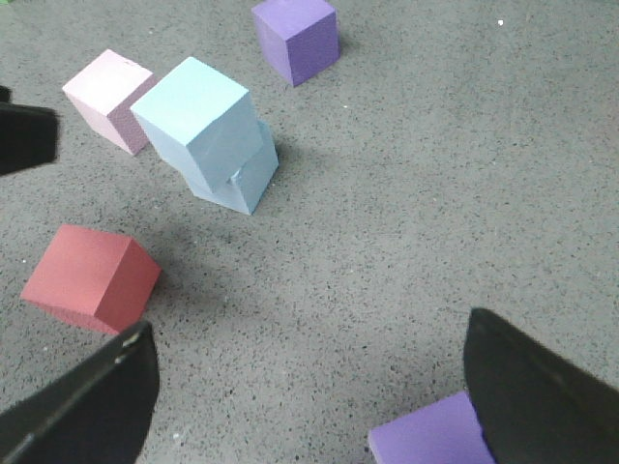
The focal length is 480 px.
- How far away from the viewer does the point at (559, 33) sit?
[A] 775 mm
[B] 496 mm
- [B]
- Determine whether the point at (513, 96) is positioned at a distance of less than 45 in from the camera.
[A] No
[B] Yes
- [B]
